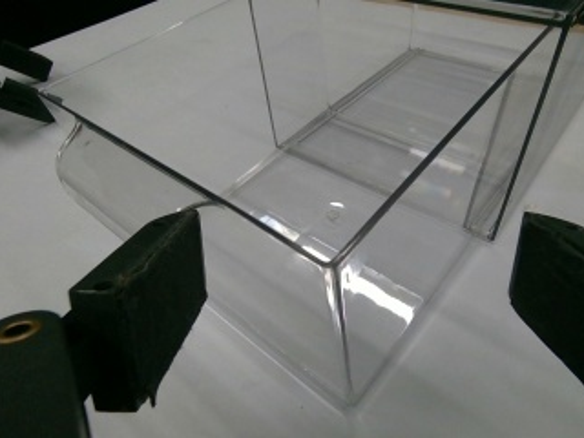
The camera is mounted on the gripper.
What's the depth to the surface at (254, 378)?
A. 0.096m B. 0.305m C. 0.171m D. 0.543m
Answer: C
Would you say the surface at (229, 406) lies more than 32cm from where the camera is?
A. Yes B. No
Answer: B
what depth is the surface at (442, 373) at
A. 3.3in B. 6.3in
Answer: B
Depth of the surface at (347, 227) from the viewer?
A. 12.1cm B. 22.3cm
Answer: B
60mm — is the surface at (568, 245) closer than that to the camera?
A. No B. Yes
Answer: A
